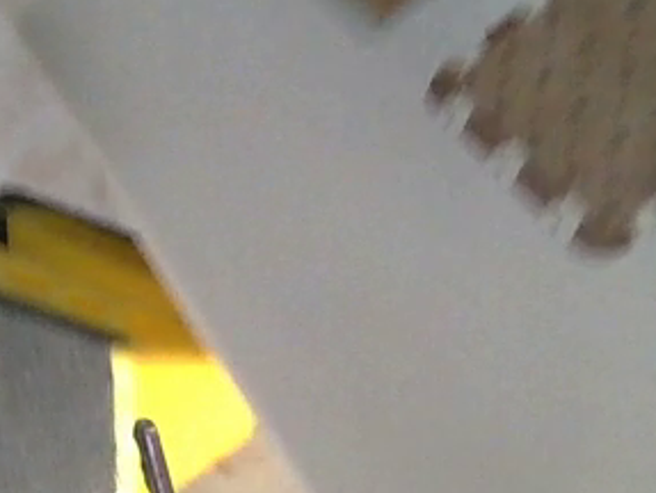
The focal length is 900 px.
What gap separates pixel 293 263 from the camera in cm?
14.2

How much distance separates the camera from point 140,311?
0.174 meters

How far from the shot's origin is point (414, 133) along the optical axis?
14.1cm

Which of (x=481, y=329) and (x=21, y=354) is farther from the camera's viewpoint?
(x=21, y=354)

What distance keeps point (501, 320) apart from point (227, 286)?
0.156ft

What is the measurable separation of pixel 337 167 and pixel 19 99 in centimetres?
22.2

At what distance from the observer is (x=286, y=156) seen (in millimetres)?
150

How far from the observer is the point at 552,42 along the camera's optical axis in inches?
5.42

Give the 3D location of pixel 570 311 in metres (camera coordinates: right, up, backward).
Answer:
(0.030, -0.009, -0.119)

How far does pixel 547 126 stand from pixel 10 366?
94mm

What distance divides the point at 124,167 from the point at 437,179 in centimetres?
6.2

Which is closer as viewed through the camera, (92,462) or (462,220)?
(462,220)

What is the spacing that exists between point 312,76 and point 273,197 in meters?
0.022

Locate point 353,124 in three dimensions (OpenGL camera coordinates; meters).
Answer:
(0.003, 0.019, -0.147)

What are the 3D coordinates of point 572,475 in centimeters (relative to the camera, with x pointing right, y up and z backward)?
(2.9, -2.8, -11.0)

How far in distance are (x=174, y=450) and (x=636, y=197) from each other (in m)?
0.090

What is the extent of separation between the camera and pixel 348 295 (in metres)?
0.134

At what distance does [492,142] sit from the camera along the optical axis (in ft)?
0.441

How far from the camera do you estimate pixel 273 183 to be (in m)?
0.149

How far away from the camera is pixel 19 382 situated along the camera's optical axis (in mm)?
151

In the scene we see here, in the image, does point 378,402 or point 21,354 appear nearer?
point 378,402
